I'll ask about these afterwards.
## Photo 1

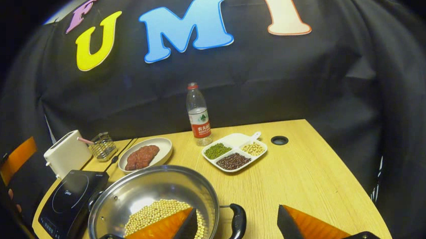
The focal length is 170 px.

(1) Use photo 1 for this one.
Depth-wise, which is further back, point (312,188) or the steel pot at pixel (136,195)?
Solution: steel pot at pixel (136,195)
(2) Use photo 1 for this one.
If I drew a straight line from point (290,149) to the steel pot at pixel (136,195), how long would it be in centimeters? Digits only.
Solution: 41.9
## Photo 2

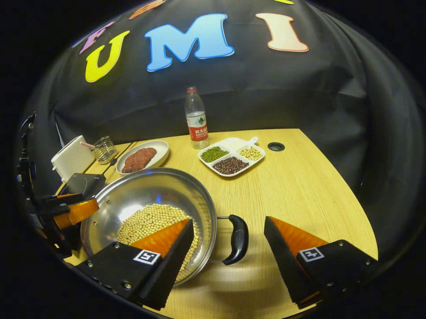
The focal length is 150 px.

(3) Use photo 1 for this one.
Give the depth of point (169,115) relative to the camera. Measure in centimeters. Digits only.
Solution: 65.1
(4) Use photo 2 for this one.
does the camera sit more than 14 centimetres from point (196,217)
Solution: yes
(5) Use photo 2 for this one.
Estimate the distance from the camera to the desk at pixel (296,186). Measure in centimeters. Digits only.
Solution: 26.0
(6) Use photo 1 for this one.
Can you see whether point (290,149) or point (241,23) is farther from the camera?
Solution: point (241,23)
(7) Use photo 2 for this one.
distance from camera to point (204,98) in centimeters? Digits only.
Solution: 48.7
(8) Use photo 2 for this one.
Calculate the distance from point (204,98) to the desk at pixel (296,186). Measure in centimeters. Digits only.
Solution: 44.7
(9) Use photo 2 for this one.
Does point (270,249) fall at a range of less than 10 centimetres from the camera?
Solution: no
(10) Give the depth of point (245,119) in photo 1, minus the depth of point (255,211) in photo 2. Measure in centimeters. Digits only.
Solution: 37.1
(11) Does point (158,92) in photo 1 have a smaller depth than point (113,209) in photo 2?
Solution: no
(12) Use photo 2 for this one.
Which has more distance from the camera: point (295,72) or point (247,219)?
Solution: point (295,72)
